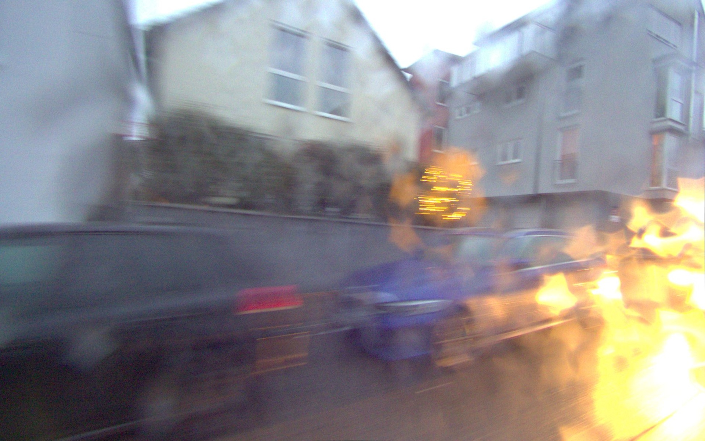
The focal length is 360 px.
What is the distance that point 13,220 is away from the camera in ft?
16.2

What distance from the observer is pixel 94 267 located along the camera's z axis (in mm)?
2277

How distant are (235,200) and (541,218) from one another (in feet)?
53.7

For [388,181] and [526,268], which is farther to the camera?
[388,181]

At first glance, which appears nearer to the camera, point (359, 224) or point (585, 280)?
point (585, 280)

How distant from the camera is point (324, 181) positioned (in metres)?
6.72

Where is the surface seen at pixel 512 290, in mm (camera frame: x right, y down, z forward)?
(1830, 749, 4212)

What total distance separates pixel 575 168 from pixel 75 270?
17998mm

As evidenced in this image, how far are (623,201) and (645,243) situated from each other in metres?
2.70

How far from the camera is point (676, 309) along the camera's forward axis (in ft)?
21.6

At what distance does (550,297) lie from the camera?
4.65 m

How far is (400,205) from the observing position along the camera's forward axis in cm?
799

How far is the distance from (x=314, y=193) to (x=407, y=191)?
222 centimetres

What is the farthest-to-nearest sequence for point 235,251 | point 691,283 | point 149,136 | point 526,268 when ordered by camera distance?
point 691,283 → point 149,136 → point 526,268 → point 235,251

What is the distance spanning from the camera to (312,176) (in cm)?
666

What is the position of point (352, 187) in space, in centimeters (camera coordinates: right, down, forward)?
(-5, -65, 699)

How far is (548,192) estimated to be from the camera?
57.4ft

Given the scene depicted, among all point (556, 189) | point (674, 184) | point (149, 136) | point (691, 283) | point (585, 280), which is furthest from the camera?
point (674, 184)

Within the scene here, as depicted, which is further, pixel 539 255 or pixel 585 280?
pixel 585 280

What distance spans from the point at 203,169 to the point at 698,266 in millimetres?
8431

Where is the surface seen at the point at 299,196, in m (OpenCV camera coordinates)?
(-1.00, -0.47, 6.53)

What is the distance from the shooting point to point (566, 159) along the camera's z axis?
1632cm

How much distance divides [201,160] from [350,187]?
2662 mm
